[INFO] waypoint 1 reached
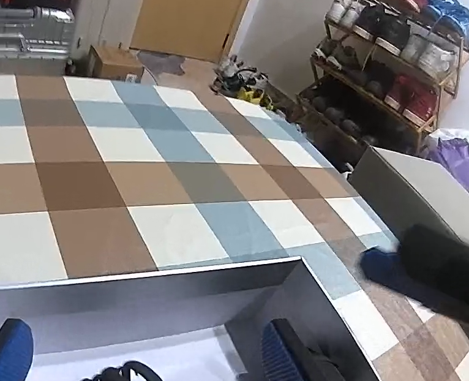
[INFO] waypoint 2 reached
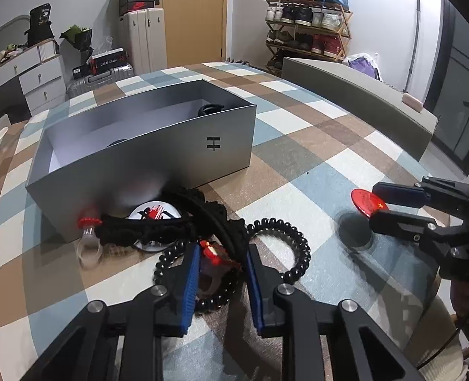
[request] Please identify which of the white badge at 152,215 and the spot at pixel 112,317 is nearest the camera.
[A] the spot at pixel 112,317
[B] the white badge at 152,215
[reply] [A] the spot at pixel 112,317
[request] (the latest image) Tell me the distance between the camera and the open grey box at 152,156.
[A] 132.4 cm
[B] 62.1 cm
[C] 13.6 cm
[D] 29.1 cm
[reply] [C] 13.6 cm
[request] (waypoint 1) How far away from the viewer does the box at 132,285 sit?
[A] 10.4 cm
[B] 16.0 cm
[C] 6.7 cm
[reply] [B] 16.0 cm
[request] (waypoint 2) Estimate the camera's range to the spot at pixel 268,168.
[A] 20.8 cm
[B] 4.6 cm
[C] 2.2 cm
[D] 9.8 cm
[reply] [A] 20.8 cm
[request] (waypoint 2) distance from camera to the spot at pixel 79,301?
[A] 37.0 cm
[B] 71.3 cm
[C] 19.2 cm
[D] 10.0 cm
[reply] [D] 10.0 cm
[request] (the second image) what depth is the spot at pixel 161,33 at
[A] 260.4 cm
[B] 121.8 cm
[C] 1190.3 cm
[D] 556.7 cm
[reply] [B] 121.8 cm
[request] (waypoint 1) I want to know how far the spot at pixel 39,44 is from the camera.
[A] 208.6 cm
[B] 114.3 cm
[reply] [B] 114.3 cm
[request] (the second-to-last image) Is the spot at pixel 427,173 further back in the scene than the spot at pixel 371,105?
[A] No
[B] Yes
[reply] [A] No
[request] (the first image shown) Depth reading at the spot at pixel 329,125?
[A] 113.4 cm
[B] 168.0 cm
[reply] [B] 168.0 cm
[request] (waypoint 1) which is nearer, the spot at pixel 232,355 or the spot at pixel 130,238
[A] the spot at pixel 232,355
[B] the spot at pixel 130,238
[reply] [A] the spot at pixel 232,355
